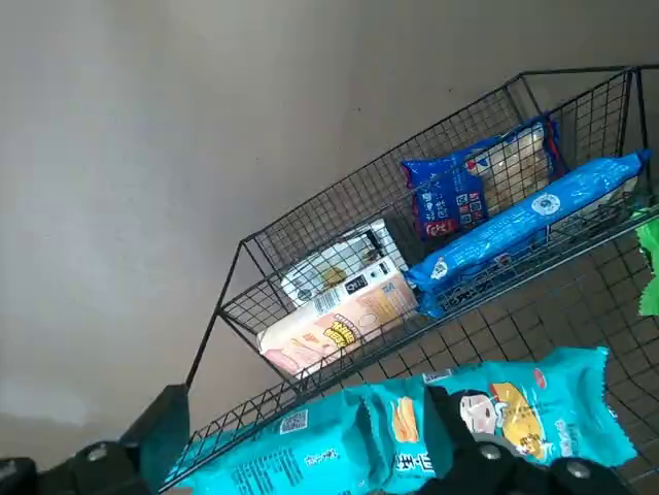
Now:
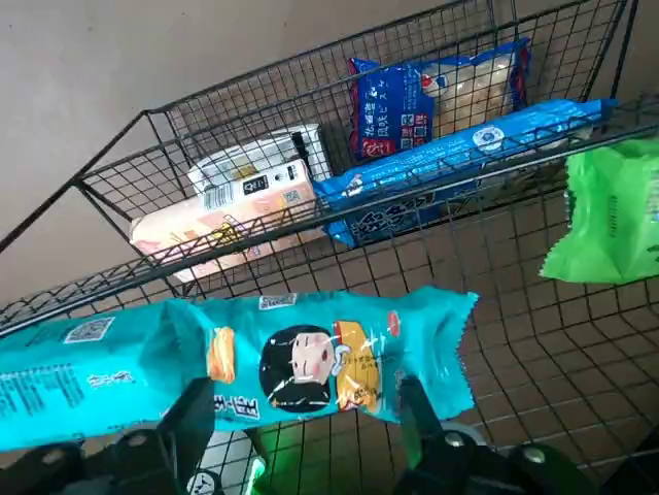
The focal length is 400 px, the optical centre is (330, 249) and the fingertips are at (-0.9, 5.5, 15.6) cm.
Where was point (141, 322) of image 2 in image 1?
[331, 409]
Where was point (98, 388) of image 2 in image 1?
[312, 466]
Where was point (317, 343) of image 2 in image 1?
[479, 403]
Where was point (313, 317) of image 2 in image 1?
[471, 383]
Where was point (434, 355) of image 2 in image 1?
[582, 404]
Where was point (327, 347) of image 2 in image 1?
[488, 405]
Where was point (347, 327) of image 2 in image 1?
[501, 388]
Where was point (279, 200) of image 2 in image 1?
[378, 293]
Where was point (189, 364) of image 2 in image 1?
[377, 434]
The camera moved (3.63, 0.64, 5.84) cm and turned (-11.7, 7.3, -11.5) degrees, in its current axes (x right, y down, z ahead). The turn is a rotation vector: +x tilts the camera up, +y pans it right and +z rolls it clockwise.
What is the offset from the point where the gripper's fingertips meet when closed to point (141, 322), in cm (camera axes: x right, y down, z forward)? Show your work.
In image 1: (331, 409)
Lens distortion: small
Without the rotation = (331, 409) rotated by (11.7, -7.3, 11.5) degrees = (259, 314)
Shift in x = 259 − 141 = 118 px
Pixels from centre = 259 − 330 = -71 px
Depth = (focal length × move right − pixels from centre × move ahead) ÷ shift = (400 × 3.63 − (-71) × 5.84) ÷ 118 = (1452 − (-414.64)) ÷ 118 = 1866.64 ÷ 118 = 15.8 cm
Right of the camera = (x − centre x) × depth ÷ focal length = (141 − 330) × 15.8 ÷ 400 = -7.5 cm
Down from the camera = (y − centre y) × depth ÷ focal length = (322 − 249) × 15.8 ÷ 400 = 2.9 cm
From the fingertips = (right, down, depth) − fingertips = (-7.5, 2.9, 15.8) − (-0.9, 5.5, 15.6) = (-6.6, -2.6, 0.2) cm
Is that point where the fingertips would close? no
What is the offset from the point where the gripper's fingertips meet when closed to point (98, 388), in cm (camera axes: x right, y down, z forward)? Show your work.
In image 1: (312, 466)
Lens distortion: small
Without the rotation = (312, 466) rotated by (11.7, -7.3, 11.5) degrees = (231, 361)
Shift in x = 231 − 98 = 133 px
Pixels from centre = 231 − 330 = -99 px
Depth = (focal length × move right − pixels from centre × move ahead) ÷ shift = (400 × 3.63 − (-99) × 5.84) ÷ 133 = (1452 − (-578.16)) ÷ 133 = 2030.16 ÷ 133 = 15.3 cm
Right of the camera ≈ -9.0 cm
Down from the camera ≈ 5.4 cm
From the fingertips = (right, down, depth) − fingertips = (-9.0, 5.4, 15.3) − (-0.9, 5.5, 15.6) = (-8.1, -0.1, -0.3) cm
Is that point where the fingertips would close? no
